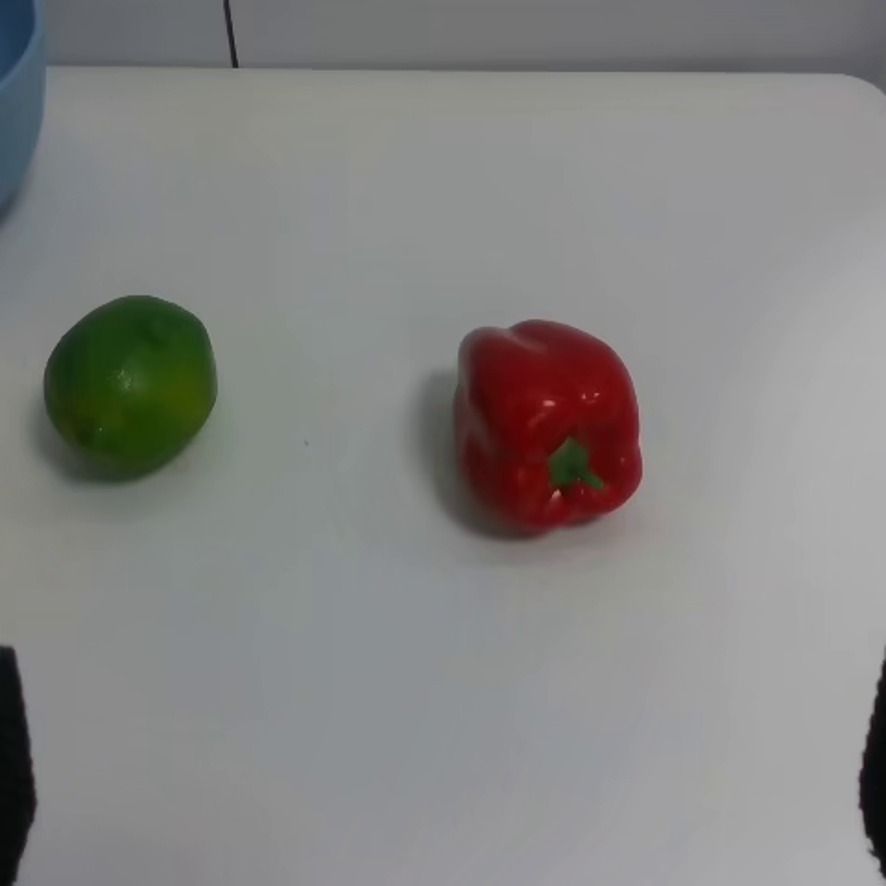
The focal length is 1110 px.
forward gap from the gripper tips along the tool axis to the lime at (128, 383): 0.32 m
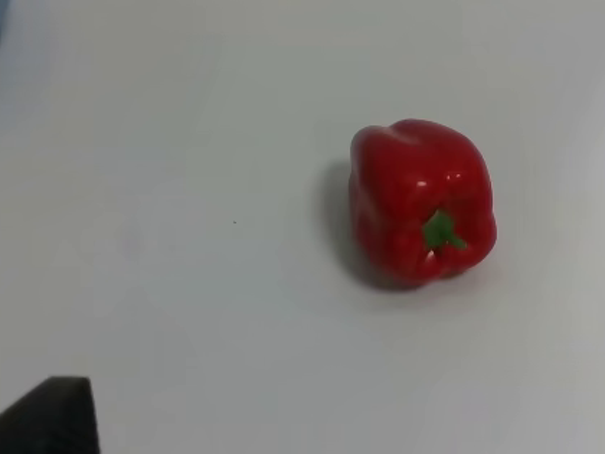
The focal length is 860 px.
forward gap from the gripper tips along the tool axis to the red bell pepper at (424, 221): 0.31 m
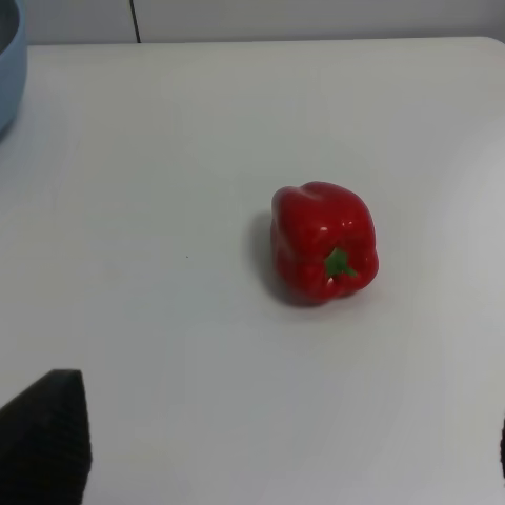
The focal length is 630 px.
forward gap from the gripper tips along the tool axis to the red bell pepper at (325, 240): 0.30 m
